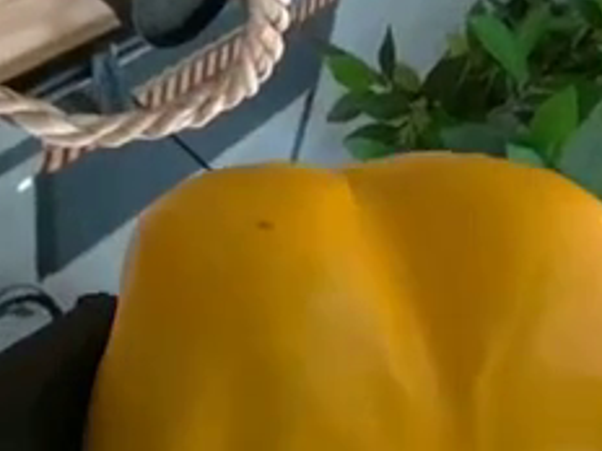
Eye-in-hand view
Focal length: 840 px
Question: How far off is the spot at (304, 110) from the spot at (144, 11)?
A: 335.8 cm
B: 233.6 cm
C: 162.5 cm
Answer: A

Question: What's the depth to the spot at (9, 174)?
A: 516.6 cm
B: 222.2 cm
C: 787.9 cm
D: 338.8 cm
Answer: B

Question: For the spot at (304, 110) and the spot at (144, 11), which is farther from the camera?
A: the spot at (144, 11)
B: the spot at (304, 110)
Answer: B

